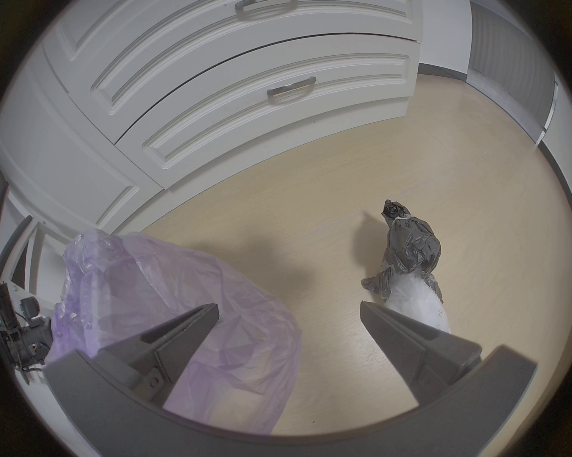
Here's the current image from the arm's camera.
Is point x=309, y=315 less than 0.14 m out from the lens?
no
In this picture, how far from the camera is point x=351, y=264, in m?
The camera is 0.248 m from point x=351, y=264.
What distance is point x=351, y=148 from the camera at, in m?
Its depth is about 0.359 m.
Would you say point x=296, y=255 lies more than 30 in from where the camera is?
no
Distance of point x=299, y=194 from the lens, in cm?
Somewhere near 33.6 cm.
